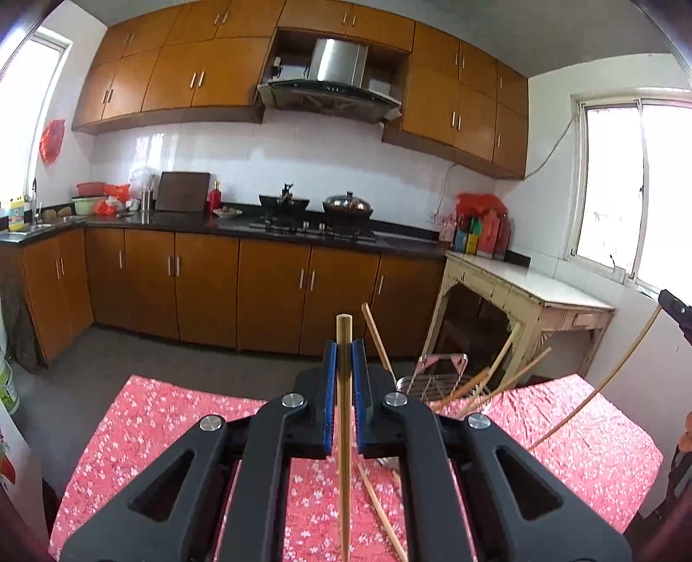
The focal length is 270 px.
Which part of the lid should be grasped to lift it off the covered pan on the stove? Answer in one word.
Knob
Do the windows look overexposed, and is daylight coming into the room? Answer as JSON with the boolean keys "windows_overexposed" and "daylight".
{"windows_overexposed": true, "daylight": true}
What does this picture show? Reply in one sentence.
A dark gripper with blue-lined jaws holds a thin wooden stick over a table with a red floral cloth, in a kitchen with brown wooden cabinets, a stove and a range hood.
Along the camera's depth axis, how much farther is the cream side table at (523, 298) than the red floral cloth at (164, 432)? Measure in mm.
562 mm
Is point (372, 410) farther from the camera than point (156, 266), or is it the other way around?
point (156, 266)
